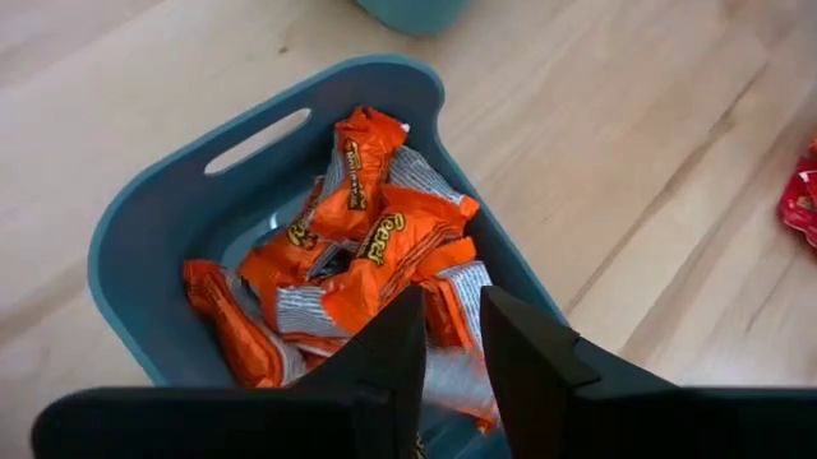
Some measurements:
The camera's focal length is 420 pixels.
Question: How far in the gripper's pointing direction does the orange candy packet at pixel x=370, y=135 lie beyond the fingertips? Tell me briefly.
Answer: Approx. 3.9 inches.

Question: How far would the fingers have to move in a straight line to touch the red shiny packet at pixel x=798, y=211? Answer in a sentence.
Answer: I estimate 14.2 inches.

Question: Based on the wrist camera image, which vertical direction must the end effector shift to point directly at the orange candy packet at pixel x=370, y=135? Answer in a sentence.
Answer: The gripper should go up.

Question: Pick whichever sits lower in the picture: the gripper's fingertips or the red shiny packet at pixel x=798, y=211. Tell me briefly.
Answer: The gripper's fingertips are lower in the picture.

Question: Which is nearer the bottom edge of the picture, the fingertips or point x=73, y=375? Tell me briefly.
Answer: Point x=73, y=375 is nearer the bottom of the picture than the fingertips.

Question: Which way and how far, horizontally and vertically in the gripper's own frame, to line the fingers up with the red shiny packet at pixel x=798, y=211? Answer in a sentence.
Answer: The gripper should go 11.4 inches to the right and 1.5 inches down.

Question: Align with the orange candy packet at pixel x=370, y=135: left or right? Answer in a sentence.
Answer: I'm going with left.

